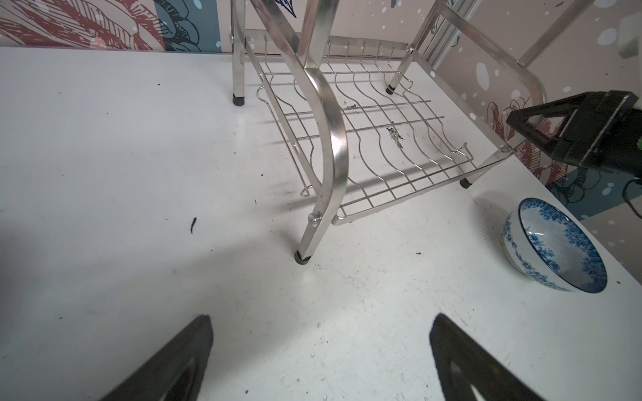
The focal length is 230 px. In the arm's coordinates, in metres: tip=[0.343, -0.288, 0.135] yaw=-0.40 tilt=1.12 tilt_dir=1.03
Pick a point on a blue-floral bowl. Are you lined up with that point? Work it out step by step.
Blue-floral bowl: at (549, 249)
Where the gripper would land, going straight down: (276, 349)
Error right in the picture ≈ 0.375 m
Error up in the picture ≈ 0.116 m
Picture right, in the arm's axes = (cos(yaw), sin(yaw)) = (cos(-0.40), sin(-0.40)) = (0.921, -0.389)
Picture up, in the arm's axes = (-sin(yaw), cos(yaw)) = (0.389, 0.921)
Move = error right × picture right + error up × picture up = 0.375 × (0.921, -0.389) + 0.116 × (0.389, 0.921) = (0.390, -0.039) m
New position = tip + move = (0.343, -0.288) + (0.390, -0.039) = (0.733, -0.327) m
Length of the move = √(0.390² + (-0.039)²) = 0.392 m
Lined up (within 0.02 m)? 0.392 ≥ 0.02, so no
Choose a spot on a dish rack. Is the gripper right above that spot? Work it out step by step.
Dish rack: at (355, 92)
Where the gripper would land, going straight down: (276, 349)
Error right in the picture ≈ 0.107 m
Error up in the picture ≈ 0.391 m
Picture right, in the arm's axes = (cos(yaw), sin(yaw)) = (cos(-0.40), sin(-0.40)) = (0.921, -0.389)
Picture up, in the arm's axes = (-sin(yaw), cos(yaw)) = (0.389, 0.921)
Move = error right × picture right + error up × picture up = 0.107 × (0.921, -0.389) + 0.391 × (0.389, 0.921) = (0.251, 0.318) m
New position = tip + move = (0.343, -0.288) + (0.251, 0.318) = (0.594, 0.030) m
Length of the move = √(0.251² + 0.318²) = 0.405 m
Lined up (within 0.02 m)? 0.405 ≥ 0.02, so no
